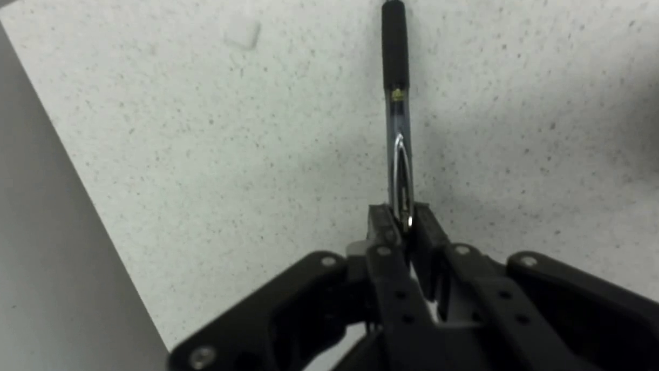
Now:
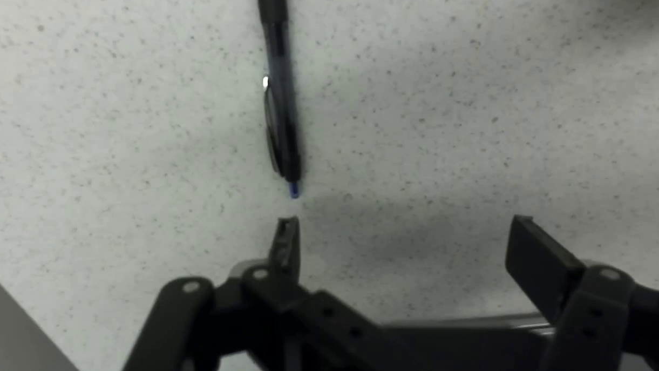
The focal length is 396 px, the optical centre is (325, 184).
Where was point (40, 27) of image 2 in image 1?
[211, 121]
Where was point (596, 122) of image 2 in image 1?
[653, 248]
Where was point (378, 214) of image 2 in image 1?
hidden
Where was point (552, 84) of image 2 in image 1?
[613, 211]
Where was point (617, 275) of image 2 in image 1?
on the gripper
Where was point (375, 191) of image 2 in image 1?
hidden
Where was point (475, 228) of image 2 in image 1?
hidden
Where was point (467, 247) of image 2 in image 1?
hidden
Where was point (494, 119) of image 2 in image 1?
[557, 232]
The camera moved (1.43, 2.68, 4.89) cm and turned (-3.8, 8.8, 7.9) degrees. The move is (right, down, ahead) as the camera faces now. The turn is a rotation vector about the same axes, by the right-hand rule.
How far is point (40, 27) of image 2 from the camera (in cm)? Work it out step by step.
In image 1: (211, 121)
Lens distortion: small
With the camera's turn undone = (211, 121) rotated by (3.8, -8.8, -7.9) degrees = (130, 111)
Disparity in x = 130 - 40 = 90 px
Pixels from centre = 130 - 325 = -195 px
Depth = (focal length * move right - pixels from centre * move ahead) / disparity = (396 * 1.43 - (-195) * 4.89) / 90 = (566.28 - (-953.55)) / 90 = 1519.83 / 90 = 16.9 cm
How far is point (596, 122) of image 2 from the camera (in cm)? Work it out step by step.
In image 1: (653, 248)
Lens distortion: small
With the camera's turn undone = (653, 248) rotated by (3.8, -8.8, -7.9) degrees = (563, 179)
Disparity in y = 179 - 122 = 57 px
Pixels from centre = 179 - 184 = -5 px
Depth = (focal length * move down - pixels from centre * move ahead) / disparity = (396 * 2.68 - (-5) * 4.89) / 57 = (1061.28 - (-24.45)) / 57 = 1085.73 / 57 = 19.0 cm
